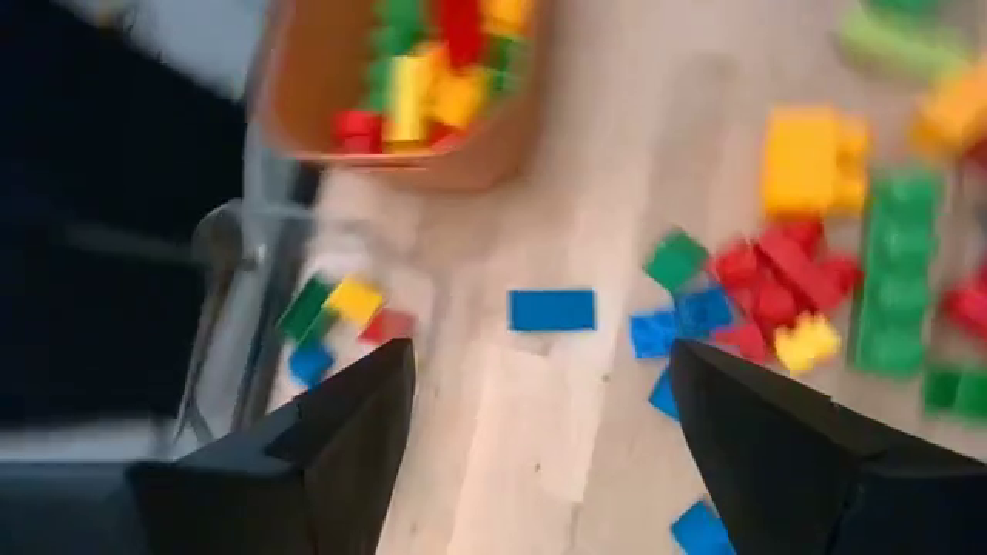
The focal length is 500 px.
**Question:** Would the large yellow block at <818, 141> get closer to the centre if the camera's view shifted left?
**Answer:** no

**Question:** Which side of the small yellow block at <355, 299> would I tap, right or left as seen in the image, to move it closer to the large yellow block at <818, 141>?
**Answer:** left

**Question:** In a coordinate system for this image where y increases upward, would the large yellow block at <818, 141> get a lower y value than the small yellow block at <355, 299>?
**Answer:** no

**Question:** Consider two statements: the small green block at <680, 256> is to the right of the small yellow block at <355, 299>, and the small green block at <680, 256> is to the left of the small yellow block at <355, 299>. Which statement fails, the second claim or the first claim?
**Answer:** the second claim

